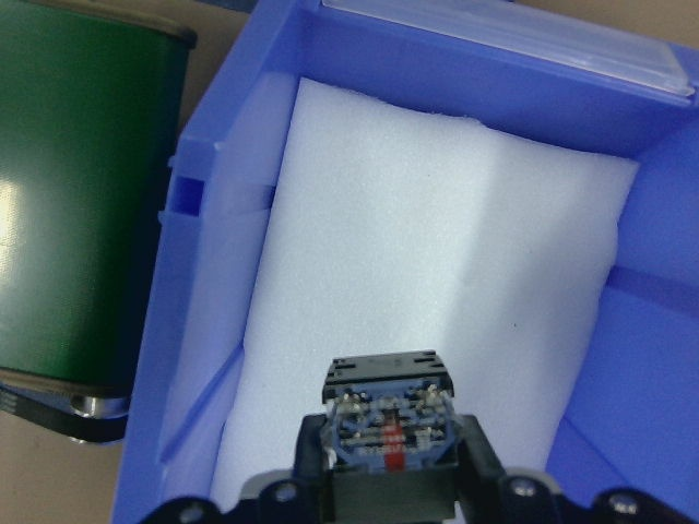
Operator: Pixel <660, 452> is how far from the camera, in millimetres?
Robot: Approximately 199mm.
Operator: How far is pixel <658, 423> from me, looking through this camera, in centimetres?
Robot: Approximately 20.4cm.
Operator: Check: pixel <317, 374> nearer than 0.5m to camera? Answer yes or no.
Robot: Yes.
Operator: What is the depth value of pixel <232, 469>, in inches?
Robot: Approximately 10.5in.
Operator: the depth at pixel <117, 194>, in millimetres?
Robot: Approximately 208mm.
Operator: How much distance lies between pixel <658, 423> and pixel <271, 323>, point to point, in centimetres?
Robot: Approximately 17.6cm.
